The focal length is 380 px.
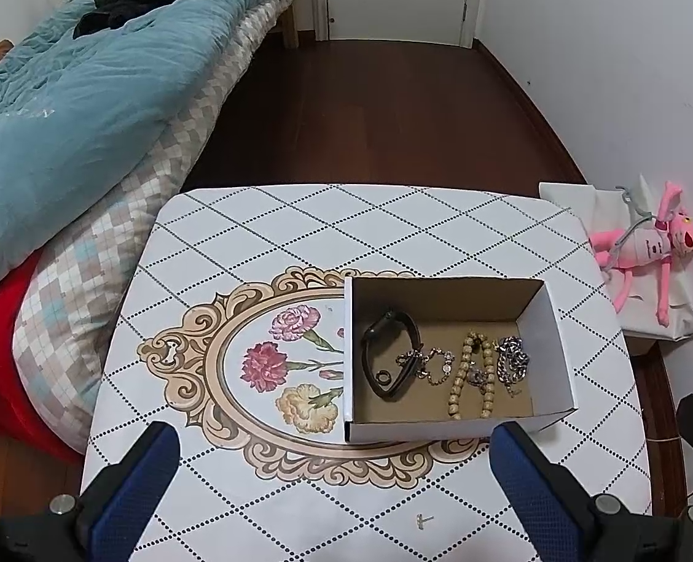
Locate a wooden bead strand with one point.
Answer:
(470, 376)

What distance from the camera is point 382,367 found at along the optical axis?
1.071 feet

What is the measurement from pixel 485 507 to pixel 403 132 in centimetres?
127.1

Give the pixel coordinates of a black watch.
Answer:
[391, 354]

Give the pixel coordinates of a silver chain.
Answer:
(513, 361)

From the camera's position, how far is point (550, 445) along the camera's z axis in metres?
0.281

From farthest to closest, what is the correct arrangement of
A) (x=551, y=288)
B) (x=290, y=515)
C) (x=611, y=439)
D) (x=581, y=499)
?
(x=551, y=288)
(x=611, y=439)
(x=290, y=515)
(x=581, y=499)

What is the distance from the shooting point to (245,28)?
2.932 ft

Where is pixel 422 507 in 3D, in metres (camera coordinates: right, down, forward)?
(0.063, 0.179, 0.258)

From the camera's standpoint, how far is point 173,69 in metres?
0.495

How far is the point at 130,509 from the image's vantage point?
67 millimetres

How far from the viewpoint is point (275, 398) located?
0.311 metres

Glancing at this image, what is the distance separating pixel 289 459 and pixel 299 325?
126mm

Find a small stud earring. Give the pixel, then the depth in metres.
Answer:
(424, 521), 0.250 metres

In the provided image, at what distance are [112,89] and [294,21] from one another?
69.43 inches

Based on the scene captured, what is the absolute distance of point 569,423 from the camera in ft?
0.958

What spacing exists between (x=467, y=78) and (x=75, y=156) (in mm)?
1789

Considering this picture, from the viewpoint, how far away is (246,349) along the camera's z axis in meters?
0.338

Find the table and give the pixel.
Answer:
(329, 229)

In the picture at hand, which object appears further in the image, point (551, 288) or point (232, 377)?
point (551, 288)

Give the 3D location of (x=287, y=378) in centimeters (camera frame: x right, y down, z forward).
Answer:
(-5.2, 8.6, 32.2)

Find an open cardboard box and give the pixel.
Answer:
(553, 364)

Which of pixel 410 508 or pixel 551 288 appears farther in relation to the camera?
pixel 551 288
